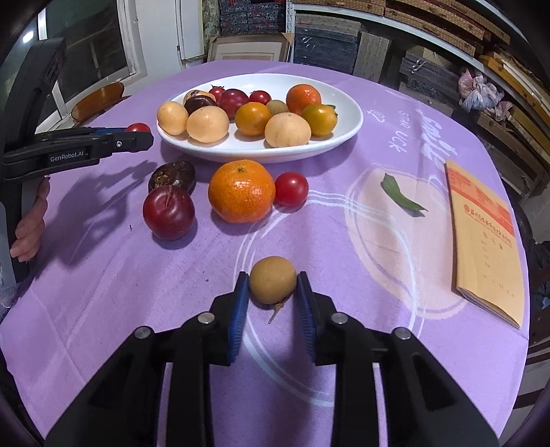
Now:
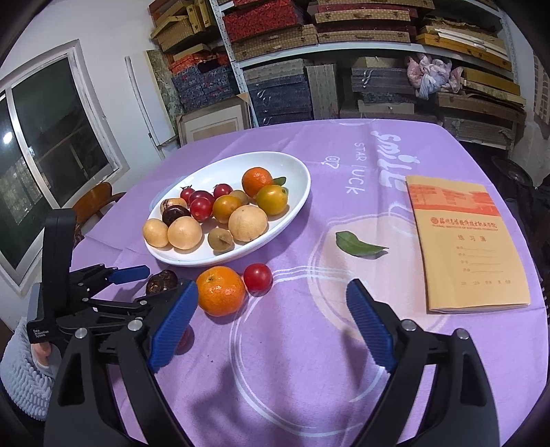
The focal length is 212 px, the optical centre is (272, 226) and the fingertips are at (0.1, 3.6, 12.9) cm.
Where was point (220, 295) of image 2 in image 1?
[247, 192]
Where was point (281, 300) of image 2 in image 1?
[312, 223]
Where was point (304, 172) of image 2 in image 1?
[357, 108]
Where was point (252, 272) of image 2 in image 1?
[287, 181]
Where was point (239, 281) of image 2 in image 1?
[272, 184]
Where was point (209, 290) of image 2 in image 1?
[235, 182]
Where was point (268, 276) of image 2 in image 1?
[305, 191]
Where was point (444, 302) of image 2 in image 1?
[469, 285]
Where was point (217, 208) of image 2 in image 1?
[246, 113]
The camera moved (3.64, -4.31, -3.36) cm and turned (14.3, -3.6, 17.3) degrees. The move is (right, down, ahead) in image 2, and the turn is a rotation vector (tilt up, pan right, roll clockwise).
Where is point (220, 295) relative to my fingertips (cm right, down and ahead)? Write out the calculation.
In image 1: (247, 192)
Lens distortion: too large to triangulate
Estimated depth ≈ 16.9 cm
Right of the camera ≈ -4.4 cm
Down from the camera ≈ 5.9 cm
From the fingertips = (right, down, depth) − fingertips = (-4.4, 5.9, 16.9) − (0.1, 3.6, 12.9) = (-4.5, 2.3, 4.0) cm
Between the fingers? no
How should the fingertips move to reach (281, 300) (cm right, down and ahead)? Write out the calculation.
In image 1: (312, 223)
Lens distortion: small
With the camera's turn undone = (312, 223) rotated by (-14.3, 3.6, -17.3) degrees = (332, 262)
Parallax in x = 332 − 281 = 51 px
Pixels from centre = 332 − 272 = 60 px
Depth = (focal length × move right − pixels from centre × move ahead) / parallax = (212 × 3.64 − 60 × (-3.36)) / 51 = (771.68 − (-201.6)) / 51 = 973.28 / 51 = 19.1 cm
Right of the camera ≈ 0.8 cm
Down from the camera ≈ 7.0 cm
From the fingertips = (right, down, depth) − fingertips = (0.8, 7.0, 19.1) − (0.1, 3.6, 12.9) = (0.7, 3.4, 6.2) cm
Between the fingers? no
